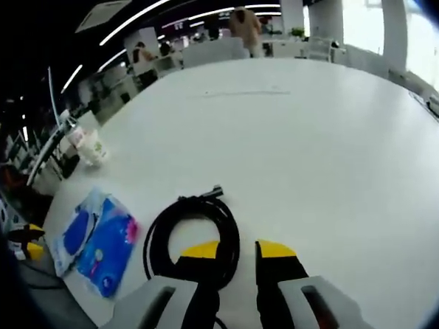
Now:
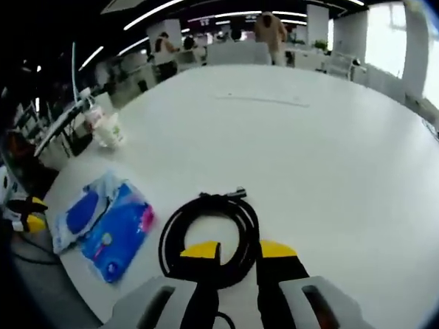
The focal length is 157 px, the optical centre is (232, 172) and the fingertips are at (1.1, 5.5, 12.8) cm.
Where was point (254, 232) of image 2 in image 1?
[233, 231]
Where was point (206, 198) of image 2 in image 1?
[184, 201]
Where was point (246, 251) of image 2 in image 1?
[234, 251]
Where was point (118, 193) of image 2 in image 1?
[102, 208]
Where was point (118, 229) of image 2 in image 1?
[107, 243]
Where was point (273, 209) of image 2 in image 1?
[254, 204]
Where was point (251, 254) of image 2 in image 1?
[233, 255]
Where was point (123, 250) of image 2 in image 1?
[114, 264]
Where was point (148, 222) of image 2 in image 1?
[133, 233]
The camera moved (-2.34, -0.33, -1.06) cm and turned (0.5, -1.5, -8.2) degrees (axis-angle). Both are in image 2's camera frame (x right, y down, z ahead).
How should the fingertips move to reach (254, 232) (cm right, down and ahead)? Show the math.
Same point in image 1: (233, 231)
Lens distortion: small
Without the rotation = (233, 231) rotated by (-0.5, 1.5, 8.2) degrees = (229, 232)
Parallax in x = 229 − 254 = -25 px
Pixels from centre = 229 − 232 = -3 px
Depth = (focal length × move right − pixels from centre × move ahead) / parallax = (157 × (-2.34) − (-3) × (-1.06)) / (-25) = (-367.38 − 3.18) / (-25) = -370.56 / (-25) = 14.8 cm
Right of the camera ≈ 2.2 cm
Down from the camera ≈ 6.0 cm
Offset = (right, down, depth) − fingertips = (2.2, 6.0, 14.8) − (1.1, 5.5, 12.8) = (1.1, 0.5, 2.0) cm
Between the fingers? no
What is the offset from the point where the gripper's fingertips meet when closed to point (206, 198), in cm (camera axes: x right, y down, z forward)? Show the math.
Same point in image 1: (184, 201)
Lens distortion: too large to triangulate
Depth by eye ≈ 18.0 cm
Right of the camera = (x − centre x) × depth / focal length = (206 − 232) × 18.0 / 157 = -3.0 cm
Down from the camera = (y − centre y) × depth / focal length = (198 − 172) × 18.0 / 157 = 3.0 cm
Offset = (right, down, depth) − fingertips = (-3.0, 3.0, 18.0) − (1.1, 5.5, 12.8) = (-4.1, -2.5, 5.2) cm
Between the fingers? no
